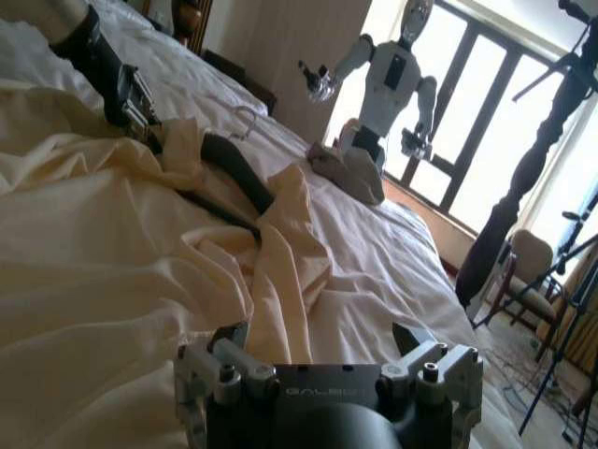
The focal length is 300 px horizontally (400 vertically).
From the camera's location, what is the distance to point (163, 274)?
9.88 inches

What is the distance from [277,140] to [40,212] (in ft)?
3.40

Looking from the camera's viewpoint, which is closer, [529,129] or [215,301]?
[215,301]

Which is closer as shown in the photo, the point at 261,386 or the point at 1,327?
the point at 261,386

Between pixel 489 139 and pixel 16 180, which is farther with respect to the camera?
pixel 489 139

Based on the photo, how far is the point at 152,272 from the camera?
24.8 centimetres

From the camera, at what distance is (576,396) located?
2.79 m

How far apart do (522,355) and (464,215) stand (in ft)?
5.88

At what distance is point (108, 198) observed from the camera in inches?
13.84

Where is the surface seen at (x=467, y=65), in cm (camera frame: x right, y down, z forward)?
(226.9, -169.8, 411.1)

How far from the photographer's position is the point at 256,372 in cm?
12.2

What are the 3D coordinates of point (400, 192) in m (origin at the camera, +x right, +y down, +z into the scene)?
(1.424, -0.417, 4.370)

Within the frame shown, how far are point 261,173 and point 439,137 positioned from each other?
4216 mm

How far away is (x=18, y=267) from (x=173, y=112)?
2.069ft

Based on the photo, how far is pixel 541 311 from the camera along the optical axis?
3.14 meters

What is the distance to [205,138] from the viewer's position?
53.8 cm

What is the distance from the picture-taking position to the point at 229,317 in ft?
0.84
